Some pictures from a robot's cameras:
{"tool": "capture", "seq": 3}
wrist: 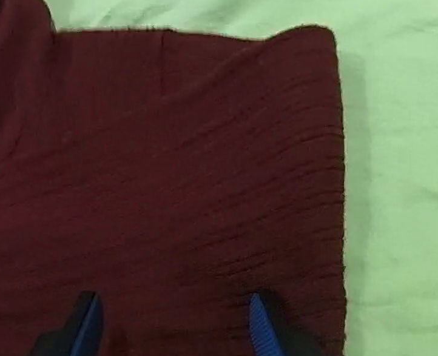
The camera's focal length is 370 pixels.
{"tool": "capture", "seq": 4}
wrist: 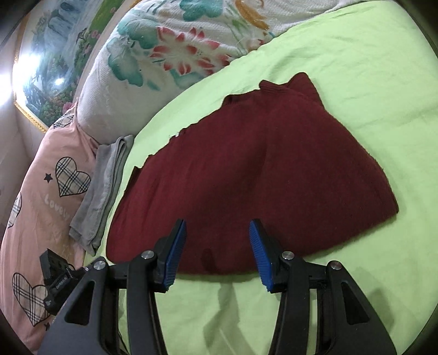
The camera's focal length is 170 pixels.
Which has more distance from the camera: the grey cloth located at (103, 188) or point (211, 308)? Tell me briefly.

The grey cloth located at (103, 188).

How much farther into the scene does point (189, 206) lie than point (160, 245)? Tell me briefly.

The gap is 3.5in.

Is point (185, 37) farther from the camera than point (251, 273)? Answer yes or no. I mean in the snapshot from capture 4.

yes

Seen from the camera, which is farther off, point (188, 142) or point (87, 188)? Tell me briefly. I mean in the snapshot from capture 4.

The farther one is point (87, 188).

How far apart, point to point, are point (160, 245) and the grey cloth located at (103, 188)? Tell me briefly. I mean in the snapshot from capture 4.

Close to 23.3in.

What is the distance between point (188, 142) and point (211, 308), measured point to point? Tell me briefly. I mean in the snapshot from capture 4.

Roughly 8.6in in a straight line.

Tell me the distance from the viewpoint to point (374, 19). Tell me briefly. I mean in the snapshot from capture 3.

6.6in.

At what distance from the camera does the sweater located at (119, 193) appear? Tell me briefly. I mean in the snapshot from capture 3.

I'd estimate 6.4in.

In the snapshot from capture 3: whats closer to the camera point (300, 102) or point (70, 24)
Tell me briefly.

Point (300, 102), by the look of it.

